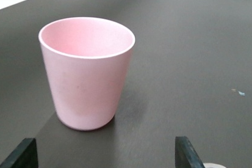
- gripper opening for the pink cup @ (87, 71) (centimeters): 6.5
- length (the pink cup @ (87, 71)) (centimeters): 10.0
